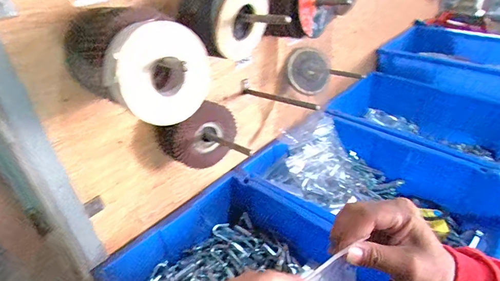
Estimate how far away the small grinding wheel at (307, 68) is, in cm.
65.7
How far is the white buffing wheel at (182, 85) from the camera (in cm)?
31.7
